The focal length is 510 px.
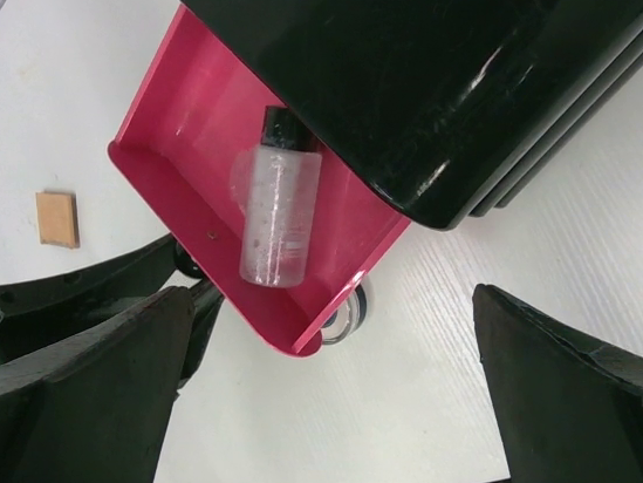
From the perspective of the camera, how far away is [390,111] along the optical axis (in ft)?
0.657

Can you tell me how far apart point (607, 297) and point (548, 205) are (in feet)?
0.237

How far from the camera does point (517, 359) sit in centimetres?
11.5

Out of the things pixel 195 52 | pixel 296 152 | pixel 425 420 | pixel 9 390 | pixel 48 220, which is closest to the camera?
pixel 9 390

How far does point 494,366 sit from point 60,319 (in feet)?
0.756

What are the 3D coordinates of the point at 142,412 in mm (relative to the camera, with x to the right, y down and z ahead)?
(-39, 37, 111)

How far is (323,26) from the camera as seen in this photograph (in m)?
0.209

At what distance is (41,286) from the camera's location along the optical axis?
10.59 inches

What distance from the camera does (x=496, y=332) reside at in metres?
0.129

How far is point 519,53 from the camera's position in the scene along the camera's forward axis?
6.95 inches

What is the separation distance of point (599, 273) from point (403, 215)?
190 millimetres

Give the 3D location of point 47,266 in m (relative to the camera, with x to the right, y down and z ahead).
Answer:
(-0.363, 0.033, 0.677)

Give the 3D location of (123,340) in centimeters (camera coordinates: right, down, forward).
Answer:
(-3.9, 1.9, 10.0)

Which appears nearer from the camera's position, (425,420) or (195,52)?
(195,52)

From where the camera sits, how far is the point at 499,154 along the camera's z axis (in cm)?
19.4

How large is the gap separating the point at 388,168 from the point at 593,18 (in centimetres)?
8.8

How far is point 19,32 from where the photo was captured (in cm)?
63.2

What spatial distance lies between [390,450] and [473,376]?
11.0 centimetres

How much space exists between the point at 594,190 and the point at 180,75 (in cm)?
27.2

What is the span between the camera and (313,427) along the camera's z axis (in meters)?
0.484

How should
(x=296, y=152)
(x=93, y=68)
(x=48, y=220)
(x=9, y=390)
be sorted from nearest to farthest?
(x=9, y=390), (x=296, y=152), (x=93, y=68), (x=48, y=220)

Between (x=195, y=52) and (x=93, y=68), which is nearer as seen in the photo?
(x=195, y=52)

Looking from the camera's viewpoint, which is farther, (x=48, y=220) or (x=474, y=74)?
(x=48, y=220)
